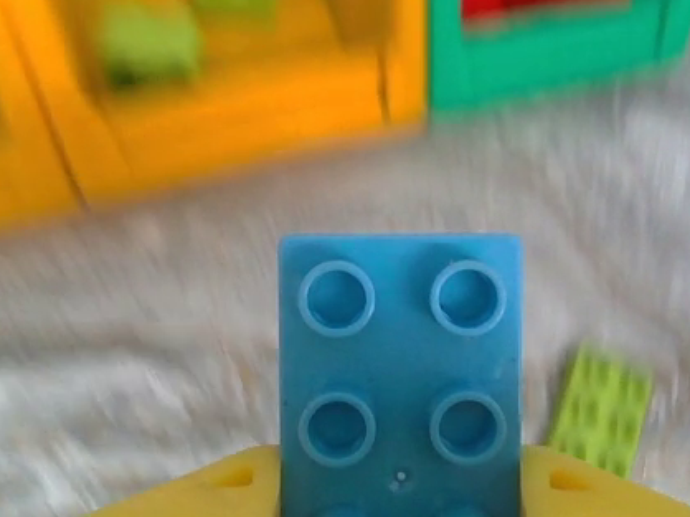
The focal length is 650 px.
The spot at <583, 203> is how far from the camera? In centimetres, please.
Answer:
26.9 cm.
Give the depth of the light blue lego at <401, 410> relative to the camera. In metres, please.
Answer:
That's 0.079 m.
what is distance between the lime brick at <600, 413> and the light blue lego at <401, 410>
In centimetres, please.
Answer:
I'd say 18.3 cm.
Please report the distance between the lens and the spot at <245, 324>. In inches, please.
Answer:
It's about 9.3 in away.
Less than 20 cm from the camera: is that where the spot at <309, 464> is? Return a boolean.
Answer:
true
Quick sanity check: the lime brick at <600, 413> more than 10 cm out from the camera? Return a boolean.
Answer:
true
